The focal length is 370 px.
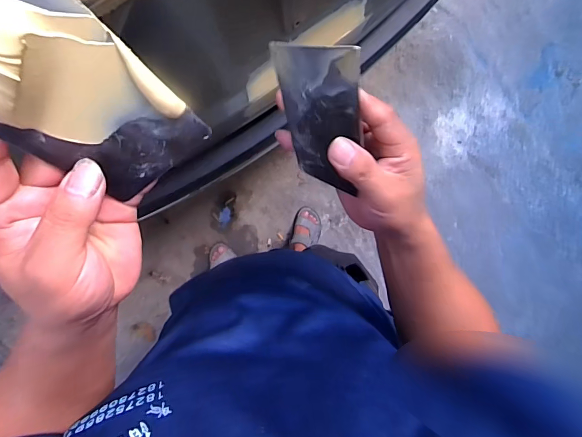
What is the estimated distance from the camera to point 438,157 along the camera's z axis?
1490 millimetres

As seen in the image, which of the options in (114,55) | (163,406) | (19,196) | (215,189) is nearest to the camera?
(114,55)

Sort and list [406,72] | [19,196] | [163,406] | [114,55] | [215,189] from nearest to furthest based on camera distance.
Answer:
[114,55] < [19,196] < [163,406] < [215,189] < [406,72]

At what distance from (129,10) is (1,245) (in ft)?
0.740

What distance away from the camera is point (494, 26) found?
1.524 m

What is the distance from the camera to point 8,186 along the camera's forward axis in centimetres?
18.6

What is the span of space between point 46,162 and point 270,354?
21.1cm

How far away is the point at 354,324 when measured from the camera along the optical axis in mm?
350

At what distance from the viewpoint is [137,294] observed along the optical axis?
4.437 ft

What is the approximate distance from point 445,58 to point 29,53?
1636 millimetres

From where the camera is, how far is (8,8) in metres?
0.138

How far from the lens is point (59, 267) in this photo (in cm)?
18.8

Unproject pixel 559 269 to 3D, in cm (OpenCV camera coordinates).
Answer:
(102.6, 19.6, 140.4)

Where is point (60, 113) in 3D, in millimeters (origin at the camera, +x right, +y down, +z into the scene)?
(-110, -50, 175)

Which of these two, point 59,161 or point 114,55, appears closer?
point 114,55

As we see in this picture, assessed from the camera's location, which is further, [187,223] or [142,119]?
[187,223]

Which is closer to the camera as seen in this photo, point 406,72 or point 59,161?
point 59,161

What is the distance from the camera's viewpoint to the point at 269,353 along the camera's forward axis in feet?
0.998

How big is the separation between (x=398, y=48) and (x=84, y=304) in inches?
61.60

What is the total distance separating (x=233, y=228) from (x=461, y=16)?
1274 mm

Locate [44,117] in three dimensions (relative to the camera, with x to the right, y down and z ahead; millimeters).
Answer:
(-115, -47, 172)

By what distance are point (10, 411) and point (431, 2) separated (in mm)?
919

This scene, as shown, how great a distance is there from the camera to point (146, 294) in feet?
4.447
